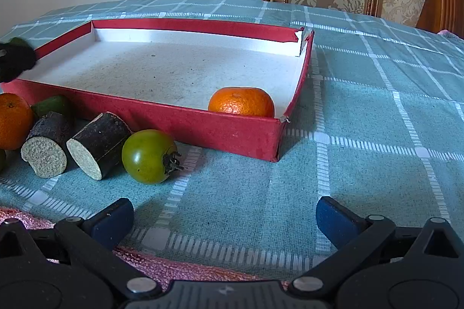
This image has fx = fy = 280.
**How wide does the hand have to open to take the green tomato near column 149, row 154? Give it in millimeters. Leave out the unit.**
34

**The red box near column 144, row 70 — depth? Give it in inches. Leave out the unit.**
12

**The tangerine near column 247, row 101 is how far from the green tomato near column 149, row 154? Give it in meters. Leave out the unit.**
0.07

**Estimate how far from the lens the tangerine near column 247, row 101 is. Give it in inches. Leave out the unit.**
7

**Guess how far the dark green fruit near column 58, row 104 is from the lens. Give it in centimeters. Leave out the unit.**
20

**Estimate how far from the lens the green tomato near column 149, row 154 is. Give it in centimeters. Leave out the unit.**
16

